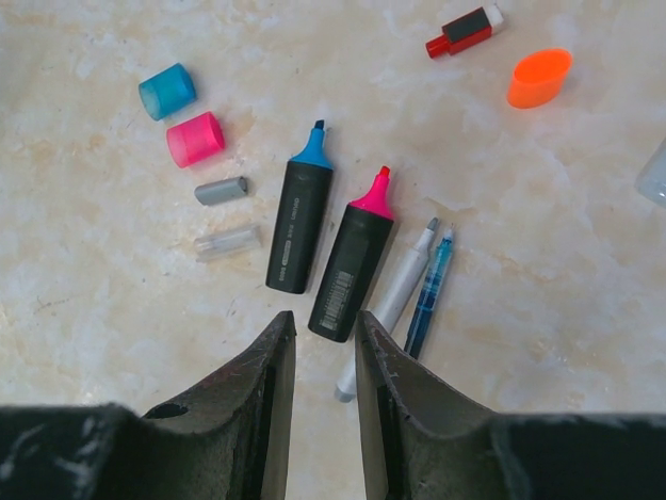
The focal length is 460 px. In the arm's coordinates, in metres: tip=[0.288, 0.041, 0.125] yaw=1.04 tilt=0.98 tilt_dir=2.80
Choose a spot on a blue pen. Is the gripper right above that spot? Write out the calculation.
Blue pen: pixel (426, 301)
Spot straight below the gripper: (381, 312)
Gap right in the image: about 0.026 m
Gap up in the image: about 0.007 m
Image right, in the arm's axes = (cos(yaw), sin(yaw)) = (cos(1.04), sin(1.04)) = (0.506, 0.862)
Image up, in the arm's axes = (-sin(yaw), cos(yaw)) = (-0.862, 0.506)
Move = gap right * image right + gap up * image up = 0.026 * (0.506, 0.862) + 0.007 * (-0.862, 0.506) = (0.007, 0.026) m
Target = tip + move = (0.288, 0.041) + (0.007, 0.026) = (0.295, 0.067) m
Length of the move = sqrt(0.007^2 + 0.026^2) = 0.027 m
Lined up (within 0.02 m)? 0.027 >= 0.02, so no
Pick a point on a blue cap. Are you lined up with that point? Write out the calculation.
Blue cap: pixel (166, 91)
Spot straight below the gripper: (381, 312)
Gap right in the image: about -0.132 m
Gap up in the image: about 0.137 m
Image right, in the arm's axes = (cos(yaw), sin(yaw)) = (cos(1.04), sin(1.04)) = (0.506, 0.862)
Image up, in the arm's axes = (-sin(yaw), cos(yaw)) = (-0.862, 0.506)
Move = gap right * image right + gap up * image up = -0.132 * (0.506, 0.862) + 0.137 * (-0.862, 0.506) = (-0.185, -0.044) m
Target = tip + move = (0.288, 0.041) + (-0.185, -0.044) = (0.103, -0.003) m
Length of the move = sqrt((-0.185)^2 + (-0.044)^2) = 0.190 m
Lined up (within 0.02 m)? 0.190 >= 0.02, so no
